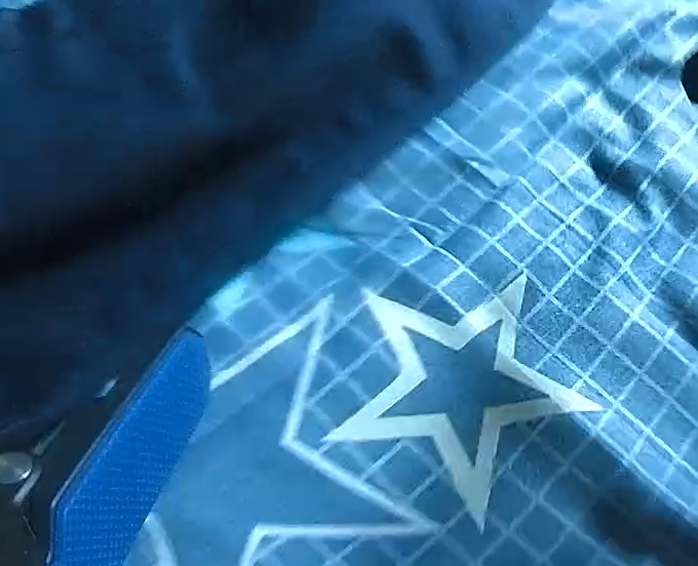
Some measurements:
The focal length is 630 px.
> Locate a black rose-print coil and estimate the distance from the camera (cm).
I can't spot any black rose-print coil.
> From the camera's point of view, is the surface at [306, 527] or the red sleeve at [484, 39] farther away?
I don't see a red sleeve.
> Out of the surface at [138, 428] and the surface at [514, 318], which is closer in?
The surface at [138, 428].
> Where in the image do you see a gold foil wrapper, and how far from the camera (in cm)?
I don't see a gold foil wrapper.
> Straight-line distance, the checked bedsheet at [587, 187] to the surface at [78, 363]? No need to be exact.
18 cm.
